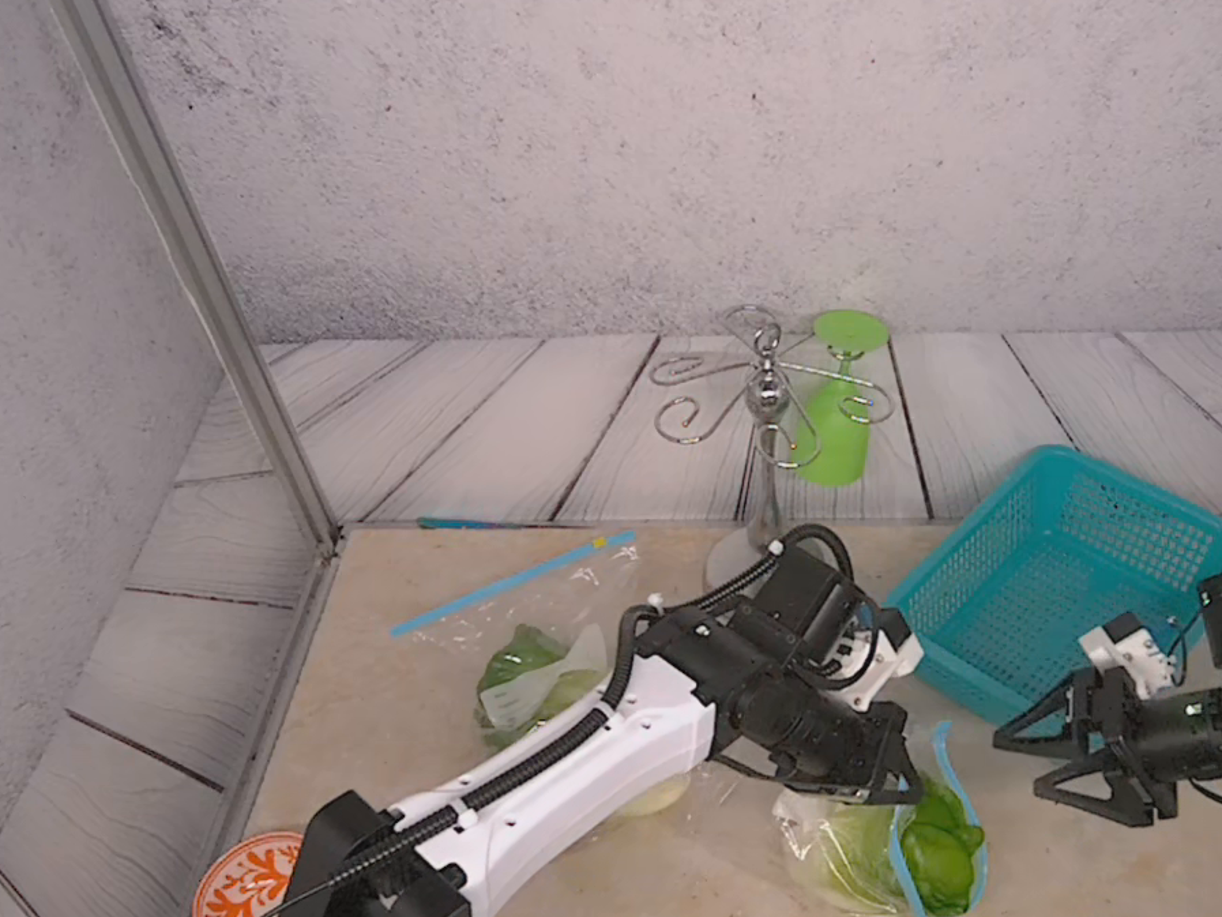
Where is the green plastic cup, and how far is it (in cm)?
(838, 432), 109.3 cm
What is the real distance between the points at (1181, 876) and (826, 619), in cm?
50.1
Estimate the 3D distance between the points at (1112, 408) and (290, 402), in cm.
91.7
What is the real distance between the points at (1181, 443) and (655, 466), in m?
0.613
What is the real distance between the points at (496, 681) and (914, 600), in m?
0.424
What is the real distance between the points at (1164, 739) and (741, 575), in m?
0.297
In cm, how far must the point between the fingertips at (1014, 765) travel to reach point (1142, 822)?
9.6
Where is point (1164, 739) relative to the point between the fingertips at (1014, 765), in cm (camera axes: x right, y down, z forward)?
7.6, -3.1, -8.9
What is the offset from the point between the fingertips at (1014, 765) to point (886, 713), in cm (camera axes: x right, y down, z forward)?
-10.1, -4.4, -5.0
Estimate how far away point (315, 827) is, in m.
0.478
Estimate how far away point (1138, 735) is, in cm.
68.3
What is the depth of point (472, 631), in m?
1.059
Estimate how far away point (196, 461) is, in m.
1.007
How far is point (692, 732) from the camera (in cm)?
57.3
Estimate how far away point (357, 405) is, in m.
1.145
